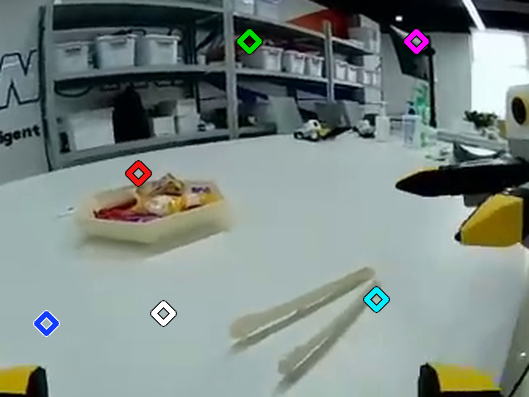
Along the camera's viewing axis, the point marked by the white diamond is 0.229 m out.
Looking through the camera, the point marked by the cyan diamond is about 0.248 m away.
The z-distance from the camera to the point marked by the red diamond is 0.755 m.
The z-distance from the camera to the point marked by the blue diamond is 0.200 m.
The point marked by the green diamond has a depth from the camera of 3.291 m.
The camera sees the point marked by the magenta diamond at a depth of 1.912 m.
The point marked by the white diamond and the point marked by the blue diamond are 0.102 m apart.
